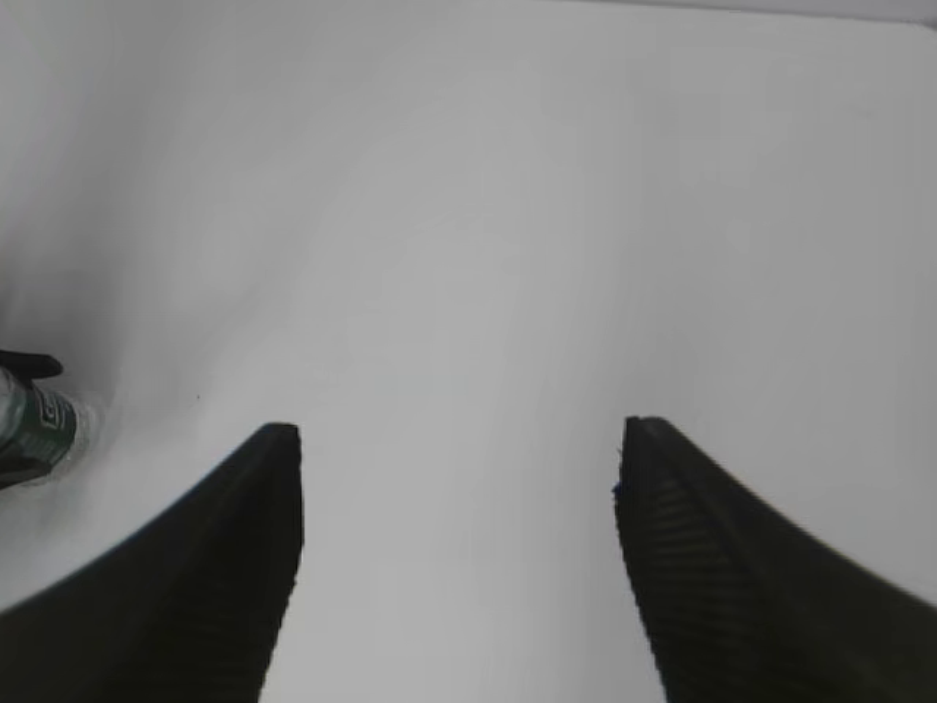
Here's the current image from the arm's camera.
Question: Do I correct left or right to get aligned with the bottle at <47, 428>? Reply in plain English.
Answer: For alignment with the bottle at <47, 428>, the direction of travel is left.

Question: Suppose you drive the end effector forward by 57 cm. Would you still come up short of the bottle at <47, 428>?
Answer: no

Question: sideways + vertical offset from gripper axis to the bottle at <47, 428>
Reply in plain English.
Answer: To line the gripper up with the bottle at <47, 428> in its own frame, it should move 23.3 cm to the left and 15.1 cm down.

